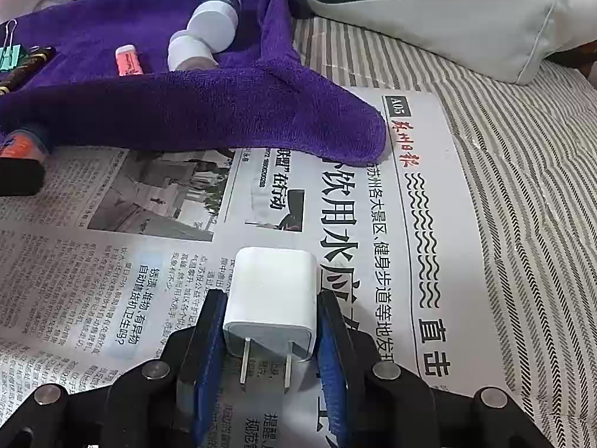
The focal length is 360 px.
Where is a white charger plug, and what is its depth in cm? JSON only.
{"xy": [271, 297], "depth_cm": 10.2}
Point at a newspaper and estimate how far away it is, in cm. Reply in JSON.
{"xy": [73, 284], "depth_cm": 13.1}
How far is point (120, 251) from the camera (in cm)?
14.3
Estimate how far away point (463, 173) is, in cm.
16.3
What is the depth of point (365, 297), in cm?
12.7
